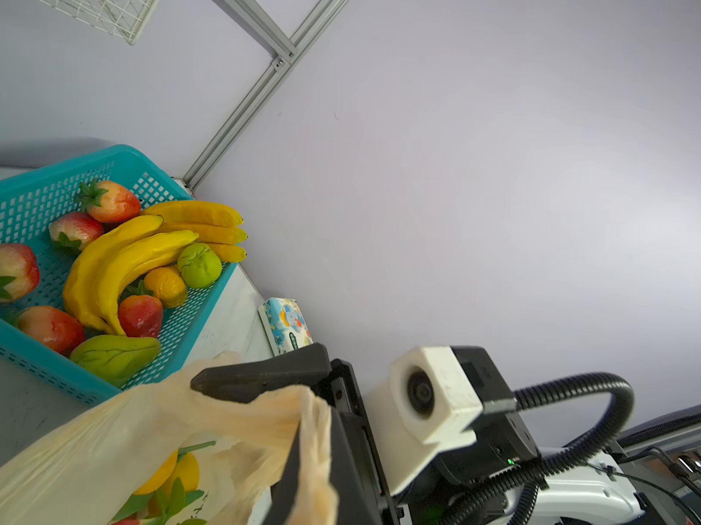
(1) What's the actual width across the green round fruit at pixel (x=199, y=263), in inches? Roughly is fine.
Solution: 3 in
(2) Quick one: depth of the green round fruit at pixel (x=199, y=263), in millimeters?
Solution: 472 mm
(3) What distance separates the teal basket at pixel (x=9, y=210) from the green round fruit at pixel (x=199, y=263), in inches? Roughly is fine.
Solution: 9 in
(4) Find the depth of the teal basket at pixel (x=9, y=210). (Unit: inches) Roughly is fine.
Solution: 13 in
